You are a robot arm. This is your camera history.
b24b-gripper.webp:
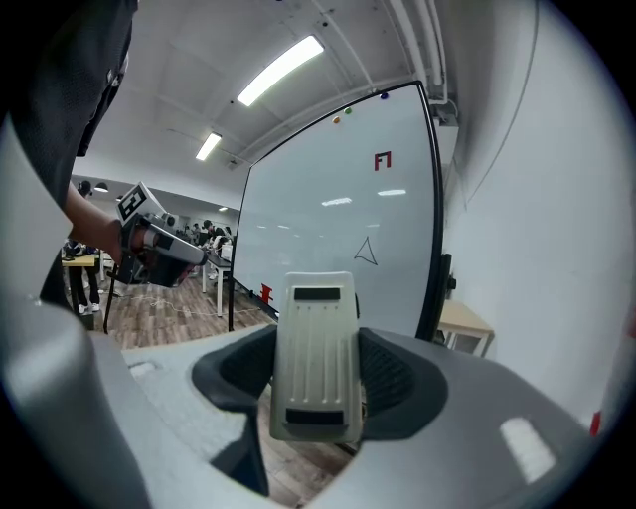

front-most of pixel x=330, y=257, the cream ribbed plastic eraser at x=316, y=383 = the cream ribbed plastic eraser at x=316, y=383
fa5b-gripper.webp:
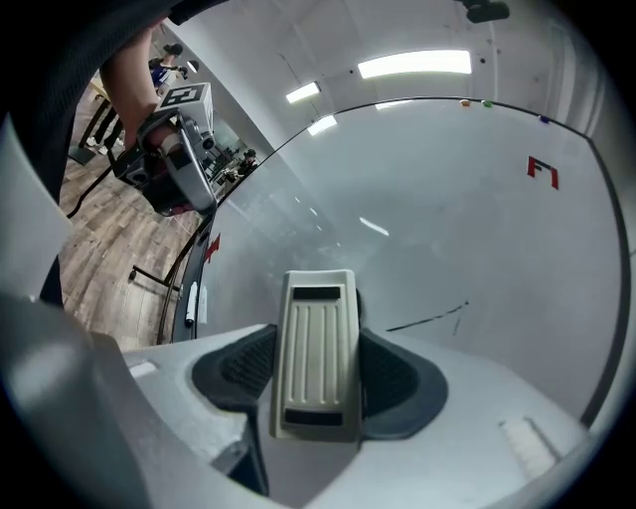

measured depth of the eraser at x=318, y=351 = 7.7 cm
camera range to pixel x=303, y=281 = 10.2 cm
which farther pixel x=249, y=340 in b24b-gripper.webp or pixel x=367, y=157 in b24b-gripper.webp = pixel x=367, y=157 in b24b-gripper.webp
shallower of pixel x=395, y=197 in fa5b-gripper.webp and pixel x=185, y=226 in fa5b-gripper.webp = pixel x=395, y=197 in fa5b-gripper.webp
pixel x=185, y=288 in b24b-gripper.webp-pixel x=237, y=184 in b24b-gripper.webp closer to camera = pixel x=185, y=288 in b24b-gripper.webp
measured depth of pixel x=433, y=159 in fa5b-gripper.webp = 15.5 cm
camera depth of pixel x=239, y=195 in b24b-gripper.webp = 462.1 cm
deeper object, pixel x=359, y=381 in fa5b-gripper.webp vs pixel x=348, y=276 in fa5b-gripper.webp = pixel x=348, y=276 in fa5b-gripper.webp
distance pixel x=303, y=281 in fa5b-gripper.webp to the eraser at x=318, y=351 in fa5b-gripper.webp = 4.5 cm
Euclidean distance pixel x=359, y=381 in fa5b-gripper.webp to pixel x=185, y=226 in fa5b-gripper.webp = 262.3 cm
